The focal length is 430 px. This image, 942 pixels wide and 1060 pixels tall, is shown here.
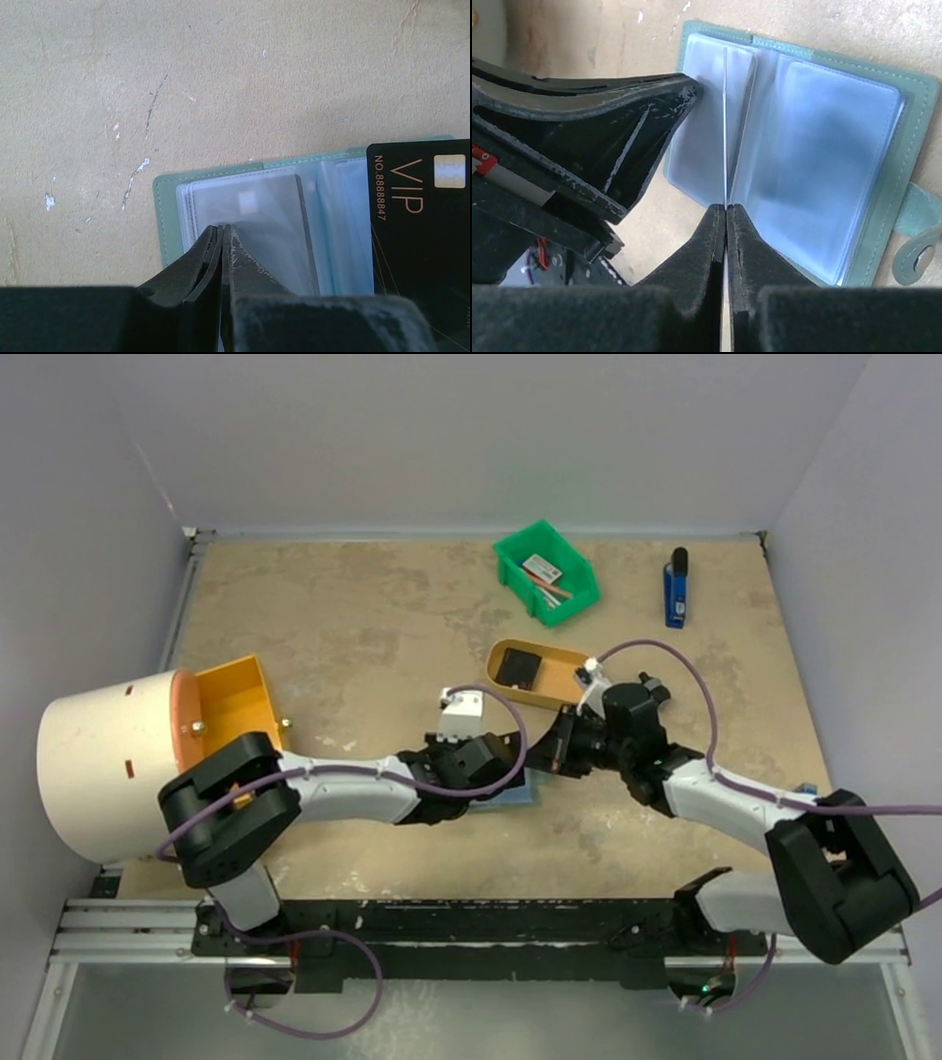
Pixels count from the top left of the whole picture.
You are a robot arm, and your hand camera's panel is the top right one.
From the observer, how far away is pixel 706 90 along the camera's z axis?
0.233 metres

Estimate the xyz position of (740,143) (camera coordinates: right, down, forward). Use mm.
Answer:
(18, -17, 219)

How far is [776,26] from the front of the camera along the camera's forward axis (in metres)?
0.208

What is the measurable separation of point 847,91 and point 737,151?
6.9cm

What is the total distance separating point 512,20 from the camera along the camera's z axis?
51.6 centimetres

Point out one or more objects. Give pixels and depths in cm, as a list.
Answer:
- card holder [817, 152]: 18.9 cm

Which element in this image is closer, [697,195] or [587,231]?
[587,231]

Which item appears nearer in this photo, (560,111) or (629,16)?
(560,111)

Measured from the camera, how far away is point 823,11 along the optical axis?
18.6 cm

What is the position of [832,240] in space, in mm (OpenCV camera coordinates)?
(57, 29, 189)

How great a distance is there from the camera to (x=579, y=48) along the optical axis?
385mm

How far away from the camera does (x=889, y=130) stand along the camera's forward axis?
161 mm

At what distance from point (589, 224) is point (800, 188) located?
0.330 feet

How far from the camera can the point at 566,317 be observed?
3.4 centimetres

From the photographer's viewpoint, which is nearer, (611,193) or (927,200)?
(927,200)

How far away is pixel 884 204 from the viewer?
171 mm

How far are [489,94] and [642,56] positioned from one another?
16.8 centimetres

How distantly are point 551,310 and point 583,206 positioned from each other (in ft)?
0.571
